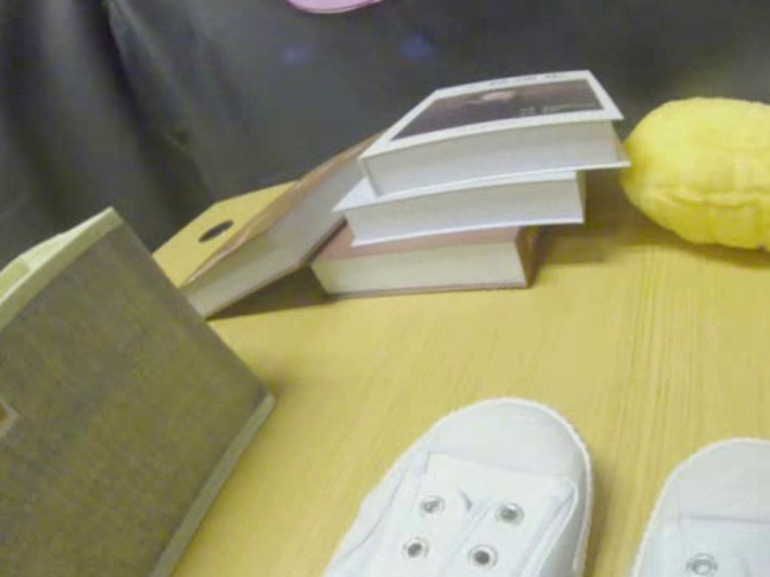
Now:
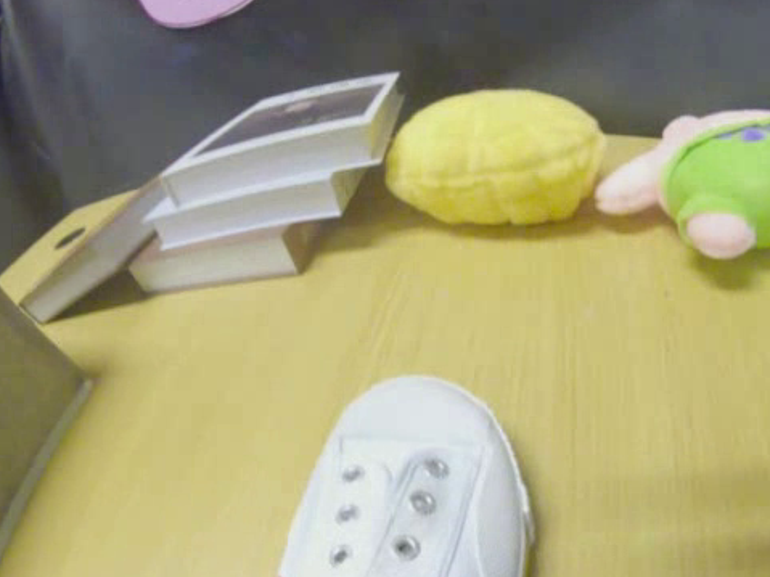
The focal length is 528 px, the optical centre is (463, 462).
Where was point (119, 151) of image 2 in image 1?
[275, 139]
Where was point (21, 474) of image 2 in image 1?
[175, 503]
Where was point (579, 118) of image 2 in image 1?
out of view
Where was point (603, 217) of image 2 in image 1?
out of view
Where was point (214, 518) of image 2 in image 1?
out of view
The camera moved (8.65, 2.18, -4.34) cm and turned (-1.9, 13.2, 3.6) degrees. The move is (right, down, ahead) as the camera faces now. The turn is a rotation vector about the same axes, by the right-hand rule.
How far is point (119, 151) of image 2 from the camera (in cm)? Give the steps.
Match in image 1: (275, 139)
Lens distortion: too large to triangulate
Estimated depth ≈ 66.8 cm
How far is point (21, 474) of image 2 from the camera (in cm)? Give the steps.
Match in image 1: (175, 503)
Lens distortion: too large to triangulate
Estimated depth ≈ 28.0 cm
